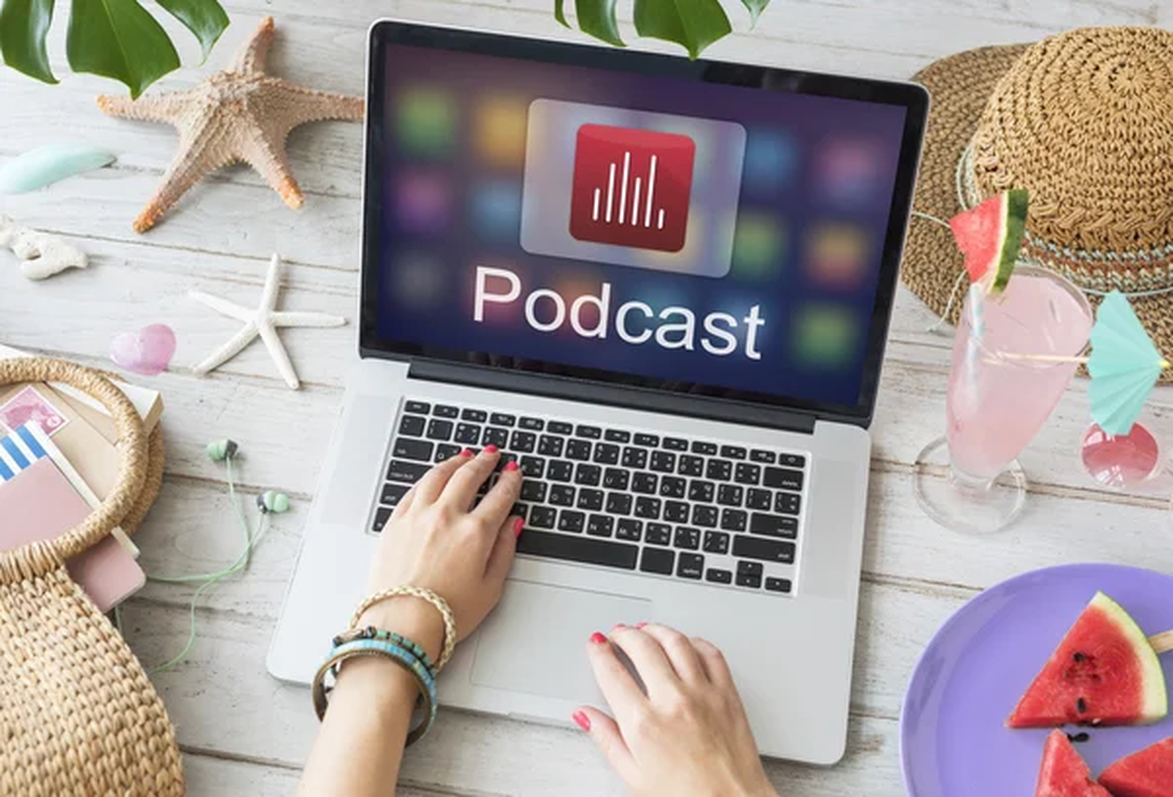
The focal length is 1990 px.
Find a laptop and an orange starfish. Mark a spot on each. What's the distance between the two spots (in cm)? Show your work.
Laptop: at (626, 356), depth ≈ 133.2 cm
Orange starfish: at (233, 124), depth ≈ 145.9 cm
Gap across the image ≈ 33.3 cm
Depth gap = 145.9 - 133.2 = 12.7 cm
Distance = sqrt(gap across the image^2 + depth gap^2) = sqrt(33.3^2 + 12.7^2) = 35.6 cm
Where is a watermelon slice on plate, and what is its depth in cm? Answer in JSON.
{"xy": [1097, 674], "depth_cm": 119.4}
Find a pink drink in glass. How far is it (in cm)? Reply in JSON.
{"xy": [1011, 379], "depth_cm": 120.9}
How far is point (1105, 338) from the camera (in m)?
1.124
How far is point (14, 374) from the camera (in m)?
1.314
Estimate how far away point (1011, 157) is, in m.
1.343
